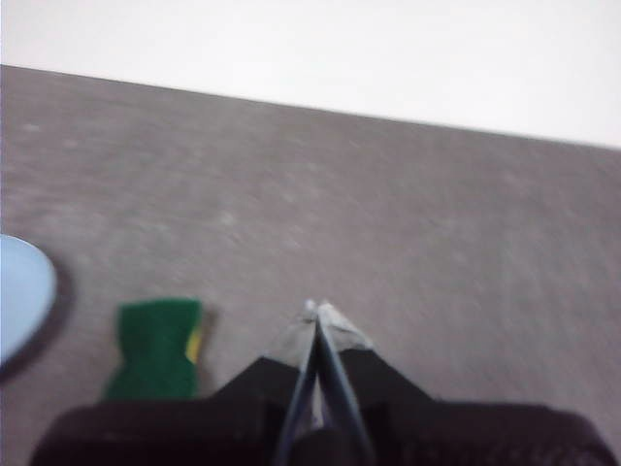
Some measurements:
Locate the sponge and estimate the distance from the camera (centimeters). If it isn't there, say none.
=> (156, 348), 35.3 cm
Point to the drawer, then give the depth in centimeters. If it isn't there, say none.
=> none
Which of point (397, 388) or point (474, 140) is the shorter distance from the camera?
=> point (397, 388)
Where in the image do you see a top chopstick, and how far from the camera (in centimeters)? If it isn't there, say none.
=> none
What's the depth to point (209, 28)? Use centimeters.
=> 73.1 cm
